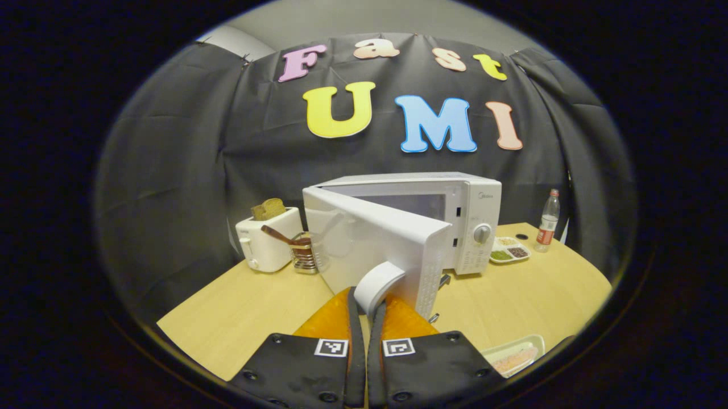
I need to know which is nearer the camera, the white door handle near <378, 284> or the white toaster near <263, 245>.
I'd say the white door handle.

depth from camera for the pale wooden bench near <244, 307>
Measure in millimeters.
I'd estimate 318 millimeters.

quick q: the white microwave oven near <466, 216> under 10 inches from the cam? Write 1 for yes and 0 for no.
0

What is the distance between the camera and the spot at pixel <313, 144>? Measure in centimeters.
About 76.9 centimeters.

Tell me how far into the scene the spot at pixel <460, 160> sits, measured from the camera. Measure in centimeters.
It's about 75.5 centimeters away.

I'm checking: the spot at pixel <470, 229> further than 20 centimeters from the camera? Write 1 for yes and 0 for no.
1

